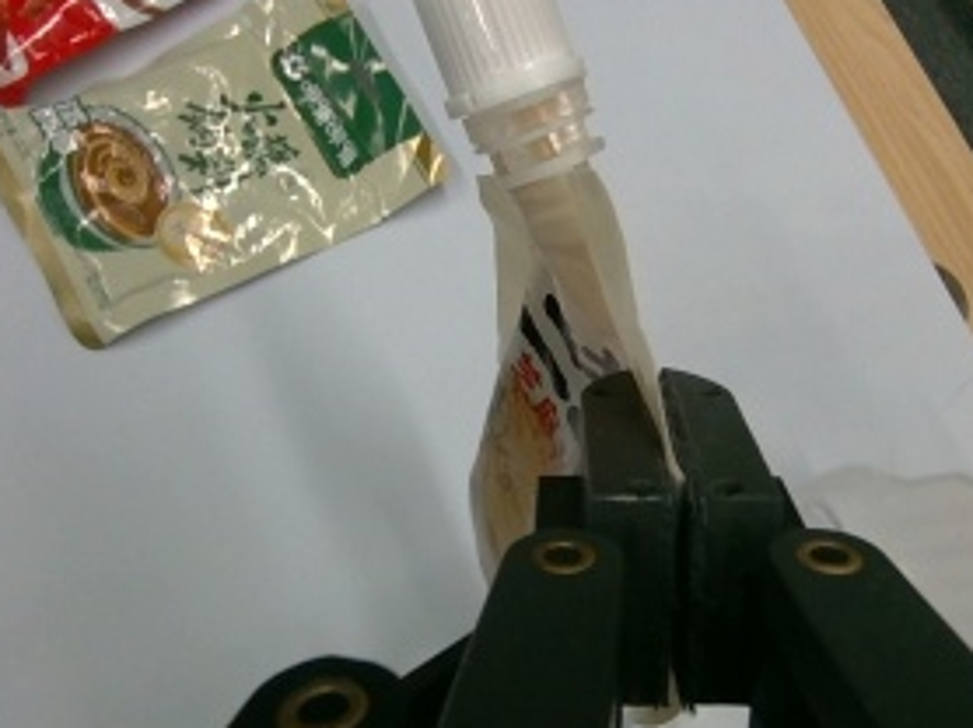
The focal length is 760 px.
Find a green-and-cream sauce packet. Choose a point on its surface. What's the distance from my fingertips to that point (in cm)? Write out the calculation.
Where the fingertips would meet: pixel (642, 428), depth ≈ 11.2 cm
Green-and-cream sauce packet: pixel (225, 162), depth ≈ 34.6 cm
Ahead = object depth − fingertip depth = 34.6 − 11.2 = 23.4 cm
Right of the fingertips ≈ -17.2 cm
Down from the fingertips ≈ -10.8 cm
Distance = √(ahead² + right² + down²) = √(23.4² + (-17.2)² + (-10.8)²) = 31.0 cm
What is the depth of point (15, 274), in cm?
32.4
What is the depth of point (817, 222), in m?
0.41
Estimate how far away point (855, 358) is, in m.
0.39
